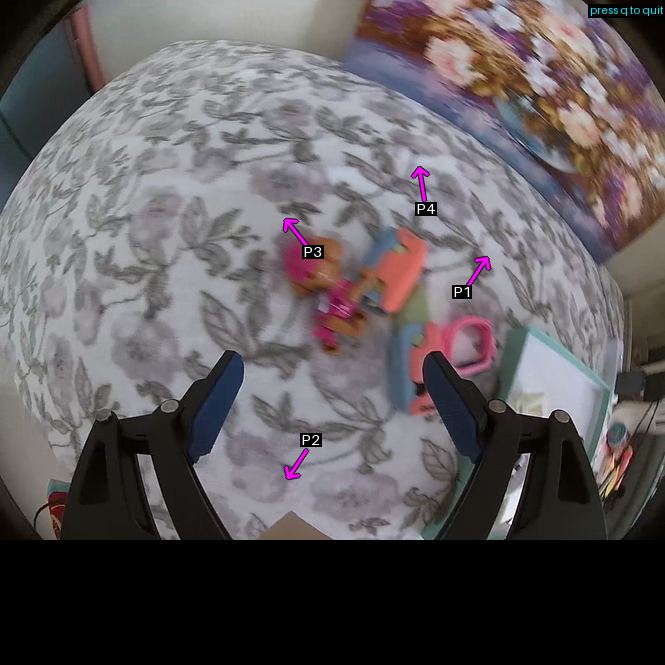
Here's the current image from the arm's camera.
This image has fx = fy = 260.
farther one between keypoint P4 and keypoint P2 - Keypoint P4.
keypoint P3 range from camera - 8.3 inches.
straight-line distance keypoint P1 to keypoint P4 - 4.8 inches.
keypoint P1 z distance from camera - 9.1 inches.
